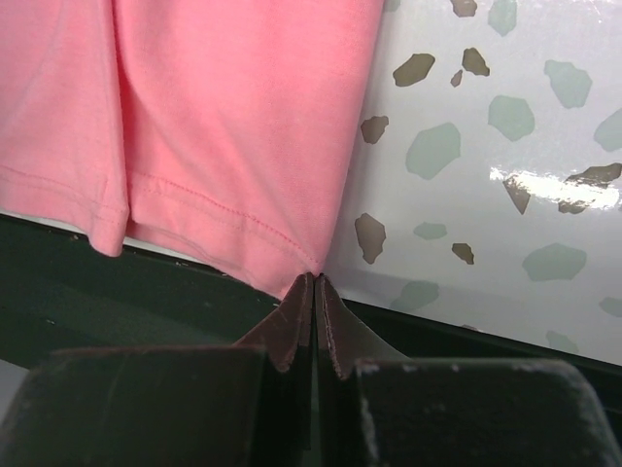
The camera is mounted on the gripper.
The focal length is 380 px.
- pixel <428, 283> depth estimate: 0.152 m
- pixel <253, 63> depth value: 0.133 m
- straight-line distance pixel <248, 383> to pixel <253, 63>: 0.125 m
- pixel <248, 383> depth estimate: 0.034 m
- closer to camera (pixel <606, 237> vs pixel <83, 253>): pixel <606, 237>
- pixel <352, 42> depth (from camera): 0.122 m
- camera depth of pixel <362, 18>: 0.120 m
